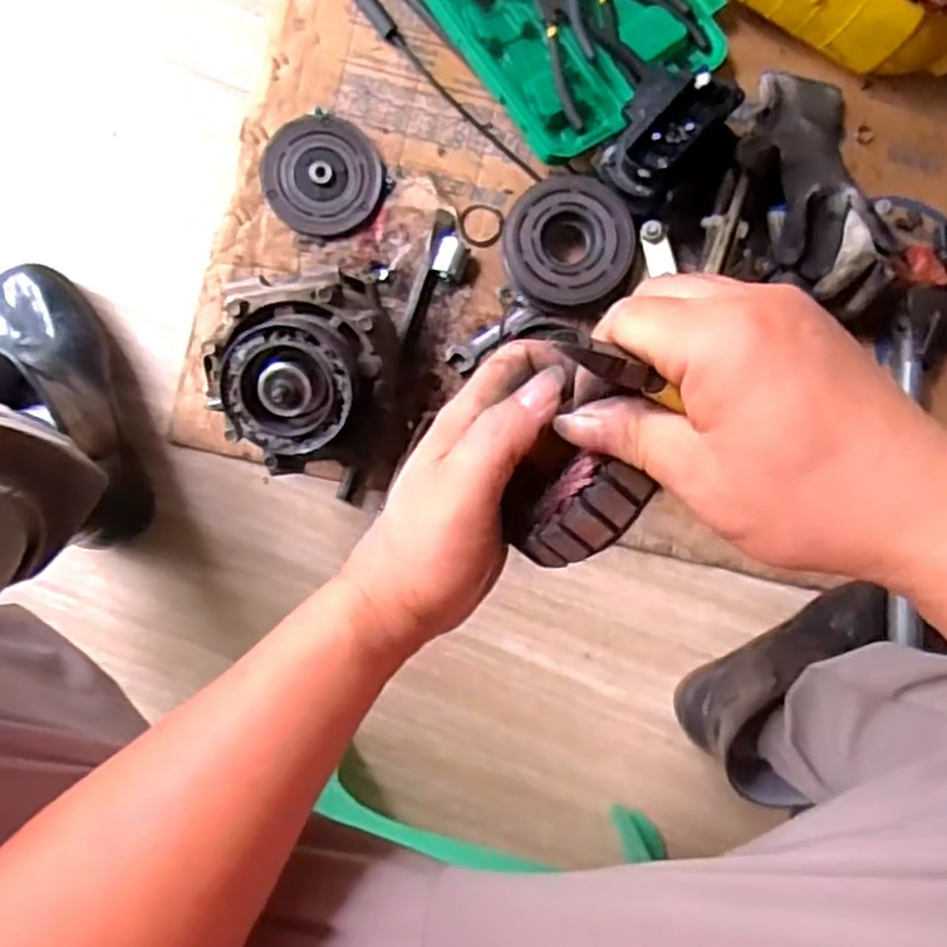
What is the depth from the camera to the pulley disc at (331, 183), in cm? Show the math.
Edges: (259, 175), (386, 175)
Actual size across the line of sight ≈ 11.4 cm
Size in the image = 386 - 259 = 127 px
Focal length ≈ 800 px
Depth = focal length × actual size / size in the image = 800 × 11.4 / 127 = 71.8 cm
